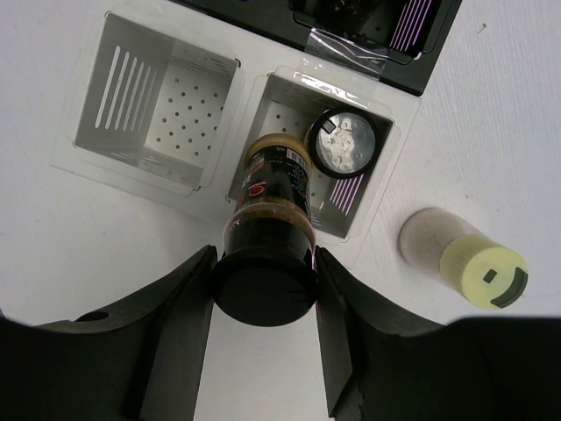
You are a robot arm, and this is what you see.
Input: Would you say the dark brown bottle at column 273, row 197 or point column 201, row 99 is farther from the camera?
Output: point column 201, row 99
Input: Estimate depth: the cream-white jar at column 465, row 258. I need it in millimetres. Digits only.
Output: 239
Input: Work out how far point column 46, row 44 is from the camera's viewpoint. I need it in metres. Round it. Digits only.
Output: 0.30
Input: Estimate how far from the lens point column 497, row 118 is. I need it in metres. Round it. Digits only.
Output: 0.32
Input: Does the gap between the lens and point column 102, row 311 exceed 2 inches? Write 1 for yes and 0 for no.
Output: 1
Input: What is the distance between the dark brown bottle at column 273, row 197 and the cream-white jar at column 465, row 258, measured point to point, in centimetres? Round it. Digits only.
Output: 16
